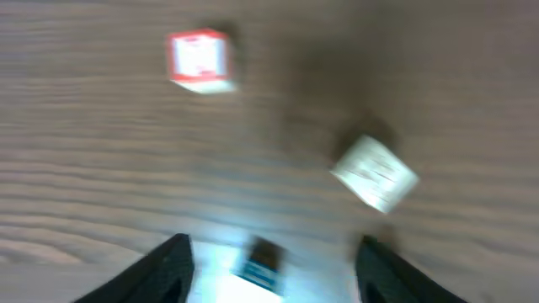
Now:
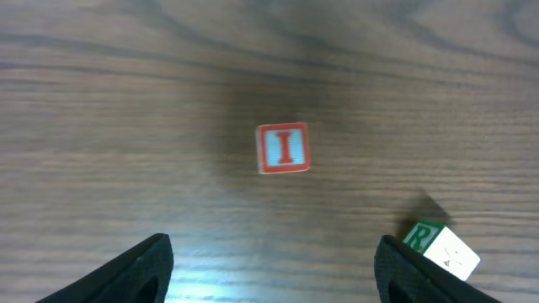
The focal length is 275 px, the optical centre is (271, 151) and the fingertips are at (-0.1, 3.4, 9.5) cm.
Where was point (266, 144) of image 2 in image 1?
[175, 52]
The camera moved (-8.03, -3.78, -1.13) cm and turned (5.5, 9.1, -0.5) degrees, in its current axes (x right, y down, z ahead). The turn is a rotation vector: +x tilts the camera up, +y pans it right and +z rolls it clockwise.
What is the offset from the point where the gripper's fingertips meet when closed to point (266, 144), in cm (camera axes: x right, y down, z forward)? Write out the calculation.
Match in image 1: (175, 52)
Lens distortion: small
Without the rotation = (175, 52) rotated by (-5.5, -9.1, 0.5) degrees = (127, 74)
Shift in x = 127 - 266 = -139 px
Pixels from centre = 127 - 271 = -144 px
Depth = (focal length · move right - pixels from centre · move ahead) / shift = (275 · (-8.03) - (-144) · (-1.13)) / (-139) = (-2208.25 - 162.72) / (-139) = -2370.97 / (-139) = 17.1 cm
Right of the camera = (x - centre x) · depth / focal length = (266 - 271) · 17.1 / 275 = -0.3 cm
Down from the camera = (y - centre y) · depth / focal length = (144 - 151) · 17.1 / 275 = -0.4 cm
From the fingertips = (right, down, depth) - fingertips = (-0.3, -0.4, 17.1) - (-0.1, 3.4, 9.5) = (-0.2, -3.8, 7.6) cm
Between the fingers? no
